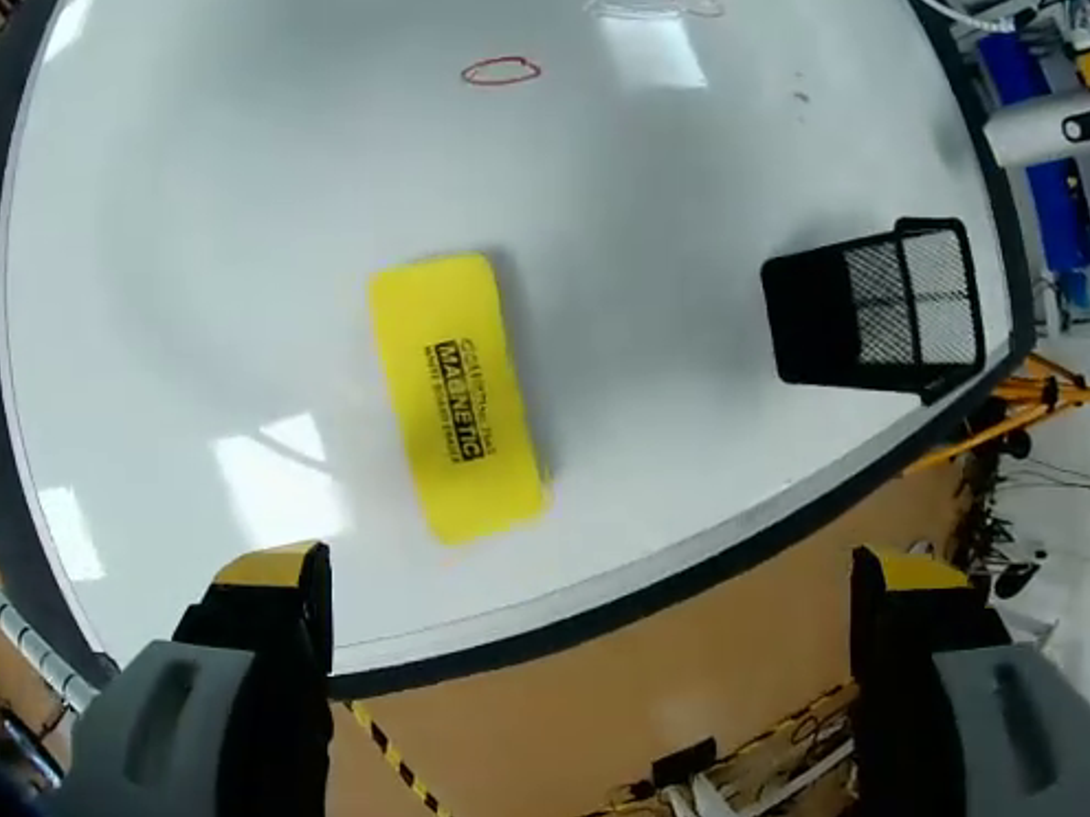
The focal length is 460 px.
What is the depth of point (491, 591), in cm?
19.5
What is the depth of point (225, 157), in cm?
15.4
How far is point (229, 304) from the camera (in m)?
0.16
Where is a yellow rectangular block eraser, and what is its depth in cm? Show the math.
Location: (436, 310)
Edges: (397, 412), (517, 384)
Apparent size = √((517 - 397)² + (412 - 384)²) = 123 px
Actual size ≈ 4.7 cm
Distance = focal length × actual size / apparent size = 460 × 4.7 / 123 = 17.6 cm
